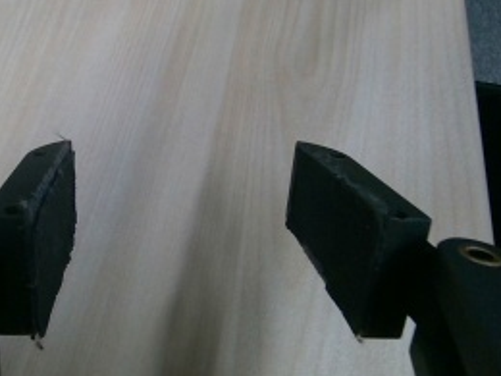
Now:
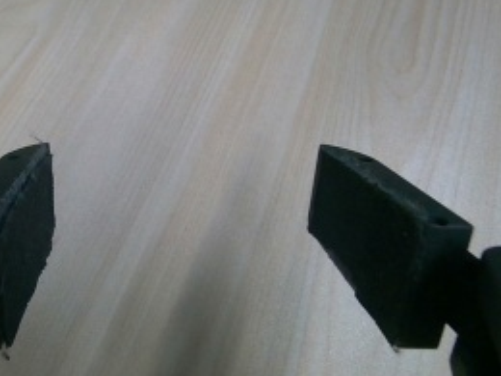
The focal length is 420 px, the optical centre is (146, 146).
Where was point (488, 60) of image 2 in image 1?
[380, 54]
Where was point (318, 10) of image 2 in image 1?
[228, 26]
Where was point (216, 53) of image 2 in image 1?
[138, 80]
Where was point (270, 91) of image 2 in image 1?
[190, 110]
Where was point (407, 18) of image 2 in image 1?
[308, 23]
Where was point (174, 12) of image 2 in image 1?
[96, 46]
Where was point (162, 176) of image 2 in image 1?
[99, 206]
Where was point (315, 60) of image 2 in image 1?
[228, 75]
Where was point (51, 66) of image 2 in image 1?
out of view
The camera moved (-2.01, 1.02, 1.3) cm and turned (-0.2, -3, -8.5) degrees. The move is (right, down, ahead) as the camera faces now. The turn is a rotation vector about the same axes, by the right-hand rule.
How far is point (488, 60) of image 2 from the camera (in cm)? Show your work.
In image 1: (380, 54)
Lens distortion: small
With the camera's turn undone = (380, 54) rotated by (0.2, 3, 8.5) degrees = (421, 88)
Disparity in x = 421 - 488 = -67 px
Pixels from centre = 421 - 146 = 275 px
Depth = (focal length * move right - pixels from centre * move ahead) / disparity = (420 * (-2.01) - 275 * 1.3) / (-67) = (-844.2 - 357.5) / (-67) = -1201.7 / (-67) = 17.9 cm
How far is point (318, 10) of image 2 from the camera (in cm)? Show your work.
In image 1: (228, 26)
Lens distortion: small
With the camera's turn undone = (228, 26) rotated by (0.2, 3, 8.5) degrees = (268, 38)
Disparity in x = 268 - 318 = -50 px
Pixels from centre = 268 - 146 = 122 px
Depth = (focal length * move right - pixels from centre * move ahead) / disparity = (420 * (-2.01) - 122 * 1.3) / (-50) = (-844.2 - 158.6) / (-50) = -1002.8 / (-50) = 20.1 cm
